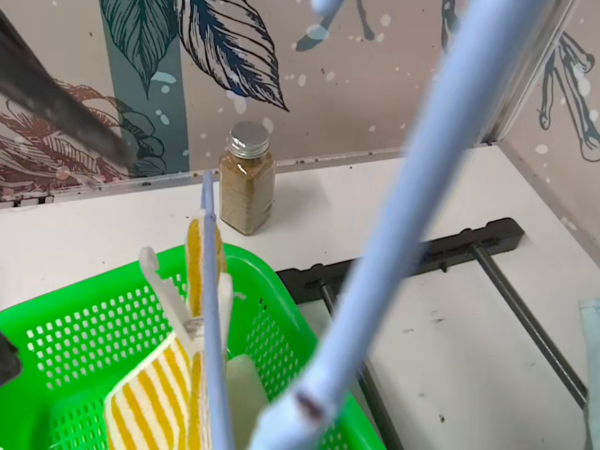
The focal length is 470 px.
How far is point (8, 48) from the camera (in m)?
0.087
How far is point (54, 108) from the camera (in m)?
0.091
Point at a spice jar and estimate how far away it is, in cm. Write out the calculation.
Location: (245, 177)
Edge pixels: (246, 120), (246, 235)
Size in pixels = 235 - 120 = 115 px
True size ~ 12.2 cm
Distance = focal length * true size / size in pixels = 470 * 12.2 / 115 = 49.9 cm
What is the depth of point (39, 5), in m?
0.487
